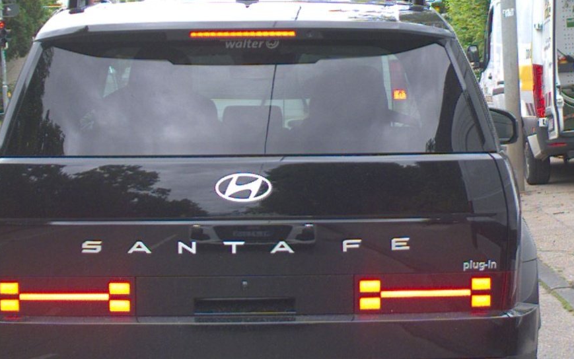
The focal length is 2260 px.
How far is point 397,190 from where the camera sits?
660 cm

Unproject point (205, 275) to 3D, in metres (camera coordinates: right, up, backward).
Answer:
(-0.24, -0.28, -6.73)

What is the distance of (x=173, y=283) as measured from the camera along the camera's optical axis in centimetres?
672

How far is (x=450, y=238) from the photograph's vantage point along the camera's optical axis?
22.0 feet

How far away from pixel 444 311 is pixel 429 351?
140 millimetres

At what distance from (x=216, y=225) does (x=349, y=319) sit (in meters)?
0.50

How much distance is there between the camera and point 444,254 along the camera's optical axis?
666 cm

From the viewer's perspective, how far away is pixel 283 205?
6572 mm

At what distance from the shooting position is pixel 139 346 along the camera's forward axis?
6677mm

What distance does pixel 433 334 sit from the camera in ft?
21.8

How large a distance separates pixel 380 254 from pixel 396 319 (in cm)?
19

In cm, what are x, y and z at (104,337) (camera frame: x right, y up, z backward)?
(-54, -46, -673)

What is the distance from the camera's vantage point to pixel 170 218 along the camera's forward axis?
6.59 m

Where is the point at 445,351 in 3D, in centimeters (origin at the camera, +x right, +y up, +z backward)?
(47, -50, -667)

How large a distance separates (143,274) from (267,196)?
0.53 m

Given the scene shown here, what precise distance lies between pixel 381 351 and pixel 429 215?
42 centimetres

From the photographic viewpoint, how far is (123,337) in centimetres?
668
